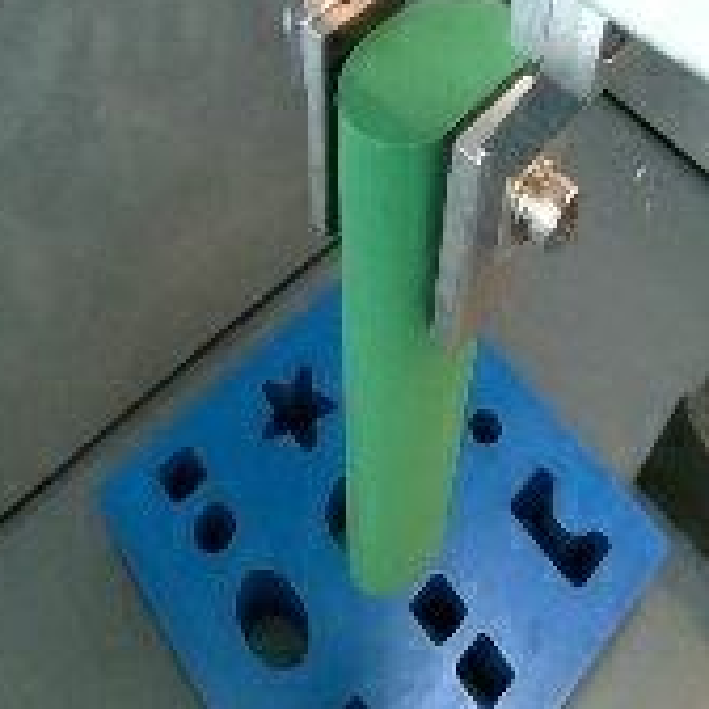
Q: Need depth of point (521, 356) from the camera. Give it in cm. No need to be exact. Write numbers in words.
A: forty-eight centimetres
Q: Need depth of point (305, 597) from the camera. Give it in cm. No need to be exact. Write numbers in words.
A: thirty-four centimetres
Q: Need depth of point (267, 398) from the camera. Give it in cm. No need to be exact. Write numbers in words.
A: forty-one centimetres
Q: Need depth of point (280, 466) from the camera. Give it in cm. No need to be exact. Write numbers in words.
A: thirty-eight centimetres
